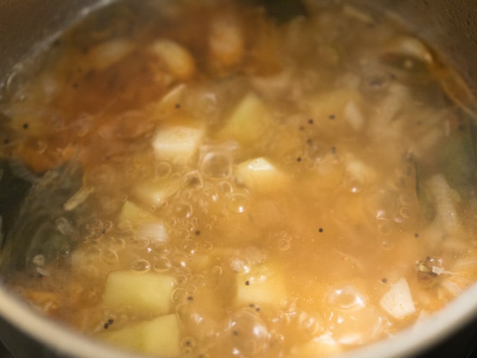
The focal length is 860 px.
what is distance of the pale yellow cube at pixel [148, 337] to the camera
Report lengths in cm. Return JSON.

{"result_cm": 28.2}

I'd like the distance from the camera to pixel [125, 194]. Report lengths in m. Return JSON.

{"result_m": 0.323}

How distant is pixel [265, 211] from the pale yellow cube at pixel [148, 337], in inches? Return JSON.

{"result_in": 2.6}

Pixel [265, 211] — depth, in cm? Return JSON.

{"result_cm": 31.7}

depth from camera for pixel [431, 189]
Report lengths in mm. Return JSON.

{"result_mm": 326}

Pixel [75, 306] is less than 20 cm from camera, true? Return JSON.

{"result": false}

